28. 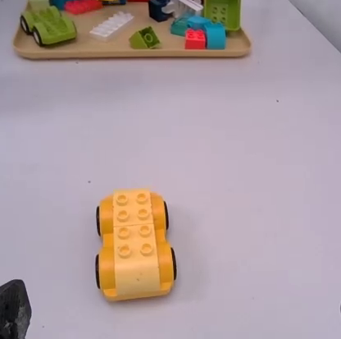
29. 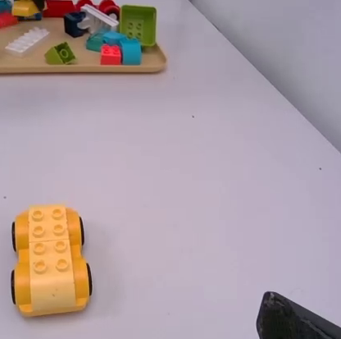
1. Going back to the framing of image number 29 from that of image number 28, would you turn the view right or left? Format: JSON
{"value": "right"}
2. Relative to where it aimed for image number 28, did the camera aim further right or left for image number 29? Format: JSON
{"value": "right"}
